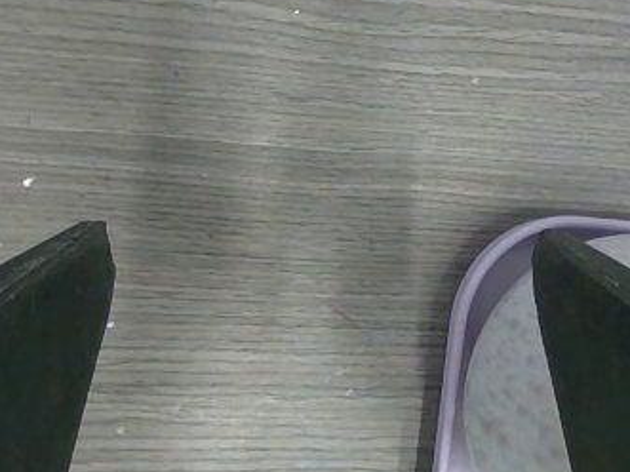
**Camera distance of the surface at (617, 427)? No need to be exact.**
108 mm

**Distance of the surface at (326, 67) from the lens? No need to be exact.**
214 mm

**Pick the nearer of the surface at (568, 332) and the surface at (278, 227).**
the surface at (568, 332)

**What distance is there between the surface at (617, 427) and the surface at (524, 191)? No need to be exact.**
131 mm

